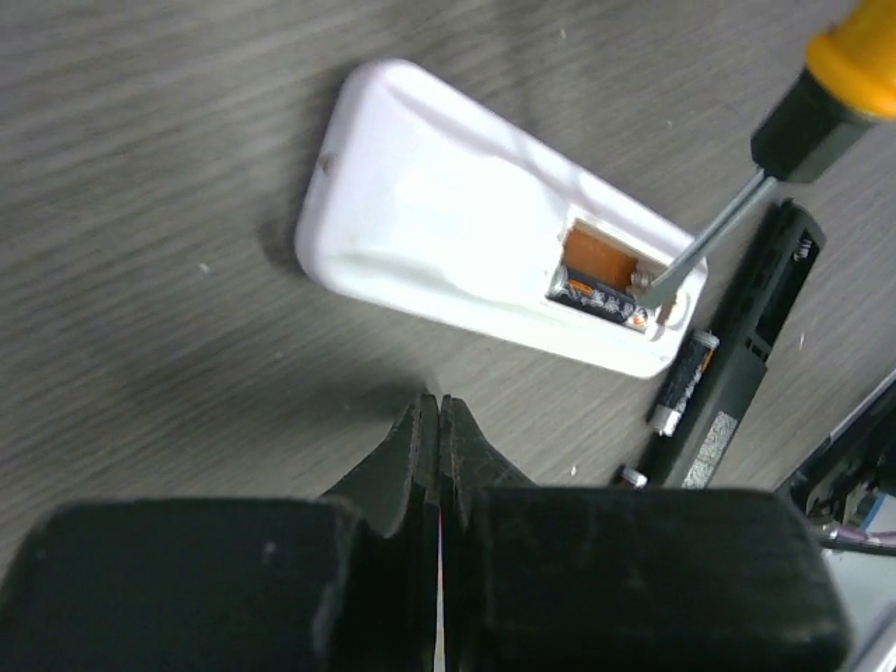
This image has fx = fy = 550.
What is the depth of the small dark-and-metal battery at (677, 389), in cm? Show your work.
Actual size ~ 4.3 cm
Edge pixels: (656, 430), (707, 332)
Apparent size = sqrt((707 - 656)**2 + (430 - 332)**2) = 110 px
Distance from the camera = focal length * actual size / apparent size = 550 * 4.3 / 110 = 21.5 cm
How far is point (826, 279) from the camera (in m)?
0.27
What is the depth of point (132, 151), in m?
0.10
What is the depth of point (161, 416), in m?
0.12
